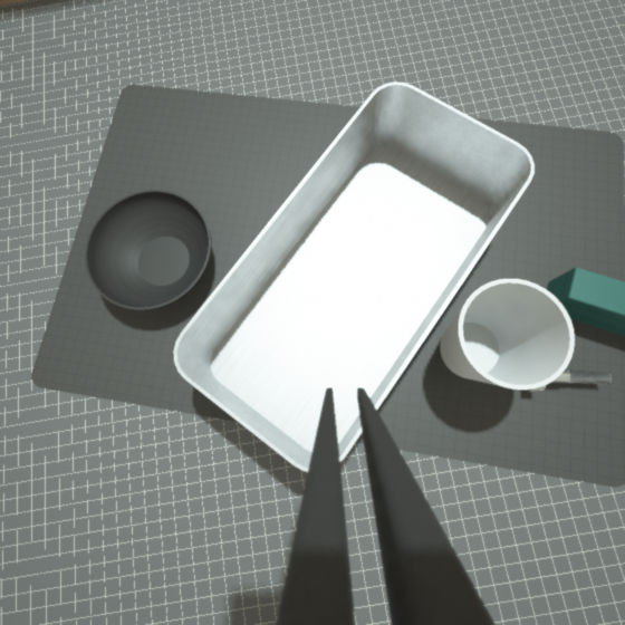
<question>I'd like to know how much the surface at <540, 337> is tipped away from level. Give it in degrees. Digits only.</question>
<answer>82</answer>
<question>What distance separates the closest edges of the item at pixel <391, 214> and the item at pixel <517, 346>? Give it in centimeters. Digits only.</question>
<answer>1.0</answer>
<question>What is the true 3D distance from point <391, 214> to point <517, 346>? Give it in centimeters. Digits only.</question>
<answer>17.9</answer>
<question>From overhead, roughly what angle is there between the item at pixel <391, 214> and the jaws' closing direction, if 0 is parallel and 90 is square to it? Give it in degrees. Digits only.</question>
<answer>54</answer>
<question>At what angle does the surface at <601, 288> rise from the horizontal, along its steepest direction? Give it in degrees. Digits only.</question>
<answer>0</answer>
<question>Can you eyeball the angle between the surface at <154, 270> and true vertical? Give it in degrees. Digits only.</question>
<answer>90</answer>
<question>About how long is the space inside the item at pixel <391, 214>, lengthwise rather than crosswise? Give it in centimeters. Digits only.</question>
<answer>31.4</answer>
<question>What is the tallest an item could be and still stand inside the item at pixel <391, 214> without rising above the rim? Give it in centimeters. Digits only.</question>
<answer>8.4</answer>
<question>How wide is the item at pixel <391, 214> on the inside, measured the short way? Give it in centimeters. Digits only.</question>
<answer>15.2</answer>
